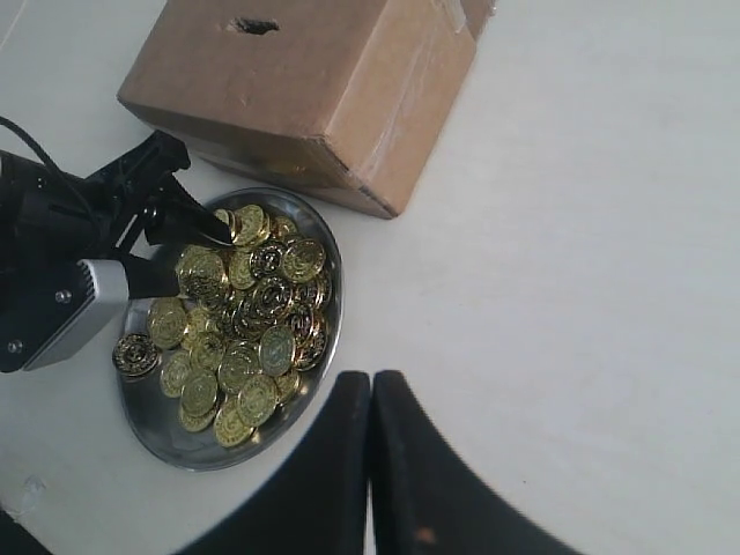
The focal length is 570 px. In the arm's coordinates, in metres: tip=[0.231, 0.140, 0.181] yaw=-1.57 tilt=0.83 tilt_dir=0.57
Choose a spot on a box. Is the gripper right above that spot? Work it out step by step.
Box: at (322, 98)
Spot straight below the gripper: (565, 431)
Gap right in the image ≈ -0.089 m
Gap up in the image ≈ 0.164 m
Image right, in the arm's axes = (cos(yaw), sin(yaw)) = (cos(-1.57), sin(-1.57)) = (0.001, -1.000)
Image up, in the arm's axes = (-sin(yaw), cos(yaw)) = (1.000, 0.001)
Move = gap right · image right + gap up · image up = -0.089 · (0.001, -1.000) + 0.164 · (1.000, 0.001) = (0.164, 0.089) m
Goal = tip + move = (0.231, 0.140) + (0.164, 0.089) = (0.395, 0.229) m
Length of the move = √(0.164² + 0.089²) = 0.187 m
Lined up (within 0.02 m)? 0.187 ≥ 0.02, so no
